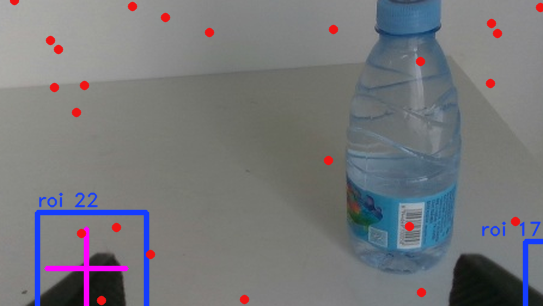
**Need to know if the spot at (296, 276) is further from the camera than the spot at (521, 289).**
Yes.

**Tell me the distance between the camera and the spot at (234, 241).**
0.384 m.

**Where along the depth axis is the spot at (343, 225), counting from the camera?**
0.394 m.

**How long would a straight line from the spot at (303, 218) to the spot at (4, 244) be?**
0.219 m.

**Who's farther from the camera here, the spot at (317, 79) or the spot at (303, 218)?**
The spot at (317, 79).

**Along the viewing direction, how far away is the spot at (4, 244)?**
0.392 m.

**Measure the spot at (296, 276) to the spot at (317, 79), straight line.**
0.309 m.

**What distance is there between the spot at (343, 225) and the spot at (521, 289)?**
0.296 m.

